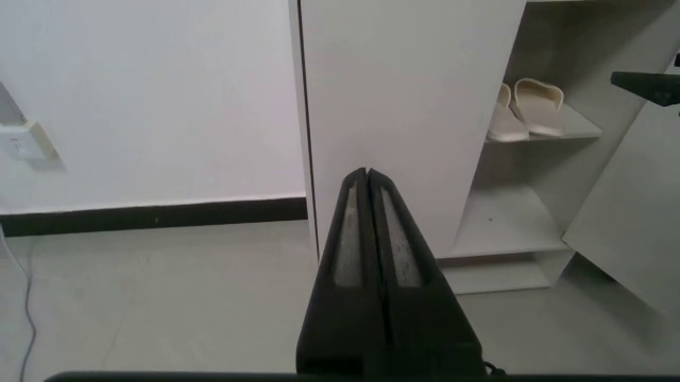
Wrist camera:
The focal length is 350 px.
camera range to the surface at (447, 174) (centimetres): 43.4
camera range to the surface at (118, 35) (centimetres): 50.7
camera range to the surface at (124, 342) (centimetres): 56.5
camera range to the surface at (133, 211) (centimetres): 68.7
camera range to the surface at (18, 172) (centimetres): 62.5
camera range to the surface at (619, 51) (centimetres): 44.0
